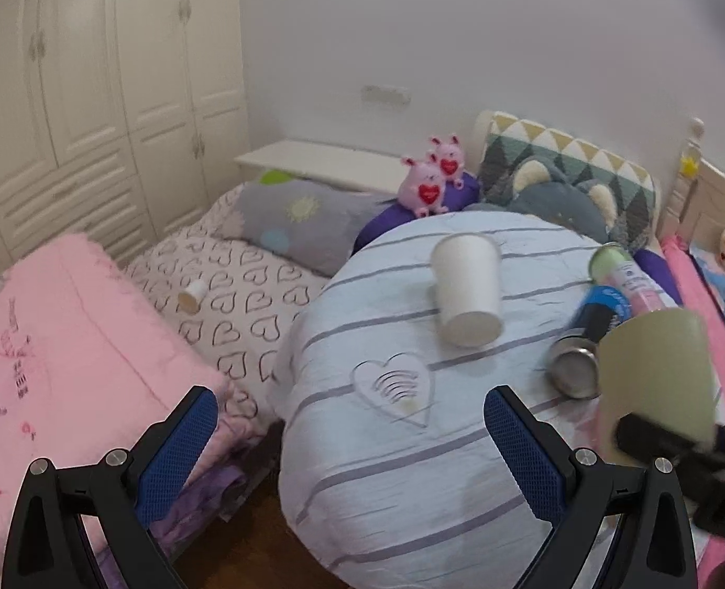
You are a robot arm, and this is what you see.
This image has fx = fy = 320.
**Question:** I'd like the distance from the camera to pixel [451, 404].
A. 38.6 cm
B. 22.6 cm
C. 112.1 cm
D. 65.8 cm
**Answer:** B.

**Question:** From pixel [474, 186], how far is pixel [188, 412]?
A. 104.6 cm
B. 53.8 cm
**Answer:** A.

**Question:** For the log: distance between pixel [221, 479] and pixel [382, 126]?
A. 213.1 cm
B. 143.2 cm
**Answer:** B.

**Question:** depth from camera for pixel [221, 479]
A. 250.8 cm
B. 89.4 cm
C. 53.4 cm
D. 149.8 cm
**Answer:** C.

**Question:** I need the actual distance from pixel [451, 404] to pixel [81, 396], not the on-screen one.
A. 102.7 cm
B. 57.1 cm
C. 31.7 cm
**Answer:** B.

